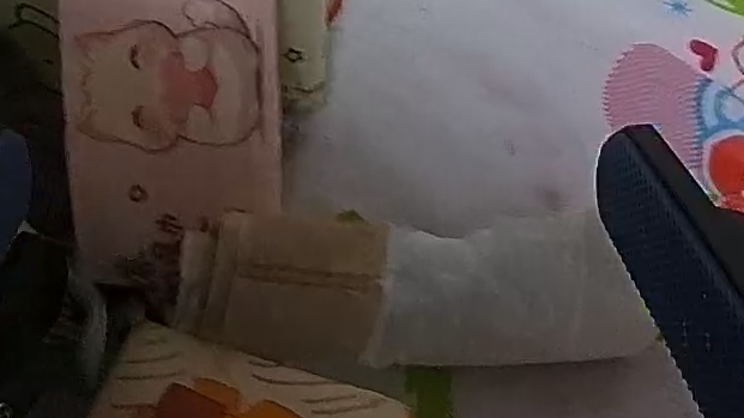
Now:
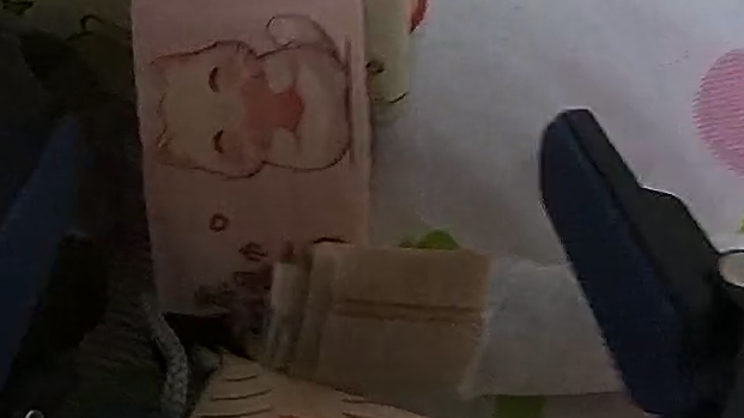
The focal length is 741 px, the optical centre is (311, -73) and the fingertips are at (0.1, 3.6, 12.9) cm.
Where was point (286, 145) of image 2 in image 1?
[200, 120]
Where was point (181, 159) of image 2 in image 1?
[102, 133]
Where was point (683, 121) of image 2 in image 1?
[591, 110]
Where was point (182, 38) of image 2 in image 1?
[105, 18]
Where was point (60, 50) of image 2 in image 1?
[1, 43]
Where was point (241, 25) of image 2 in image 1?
[160, 6]
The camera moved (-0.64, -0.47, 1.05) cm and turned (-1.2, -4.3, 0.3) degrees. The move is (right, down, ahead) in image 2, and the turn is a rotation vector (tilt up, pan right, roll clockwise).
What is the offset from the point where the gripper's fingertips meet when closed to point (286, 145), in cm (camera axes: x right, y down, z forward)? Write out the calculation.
Same point in image 1: (200, 120)
Lens distortion: small
With the camera's turn undone = (200, 120) rotated by (1.2, 4.3, -0.3) degrees = (258, 102)
Shift in y = 102 − 145 = -43 px
Pixels from centre = 102 − (-73) = 175 px
Depth = (focal length × move down − pixels from centre × move ahead) / shift = (741 × (-0.47) − 175 × 1.05) / (-43) = (-348.27 − 183.75) / (-43) = -532.02 / (-43) = 12.4 cm
Right of the camera = (x − centre x) × depth / focal length = (286 − 311) × 12.4 / 741 = -0.4 cm
Down from the camera = (y − centre y) × depth / focal length = (145 − (-73)) × 12.4 / 741 = 3.6 cm
Offset = (right, down, depth) − fingertips = (-0.4, 3.6, 12.4) − (0.1, 3.6, 12.9) = (-0.5, 0.0, -0.5) cm
Between the fingers? yes
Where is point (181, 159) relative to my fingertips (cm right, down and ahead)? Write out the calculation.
Same point in image 1: (102, 133)
Lens distortion: large, but it has little effect on this depth
With the camera's turn undone = (102, 133) rotated by (1.2, 4.3, -0.3) degrees = (163, 114)
Shift in y = 114 − 159 = -45 px
Pixels from centre = 114 − (-73) = 187 px
Depth = (focal length × move down − pixels from centre × move ahead) / shift = (741 × (-0.47) − 187 × 1.05) / (-45) = (-348.27 − 196.35) / (-45) = -544.62 / (-45) = 12.1 cm
Right of the camera ≈ -2.2 cm
Down from the camera ≈ 4.0 cm
Offset = (right, down, depth) − fingertips = (-2.2, 4.0, 12.1) − (0.1, 3.6, 12.9) = (-2.3, 0.4, -0.8) cm
Between the fingers? maybe
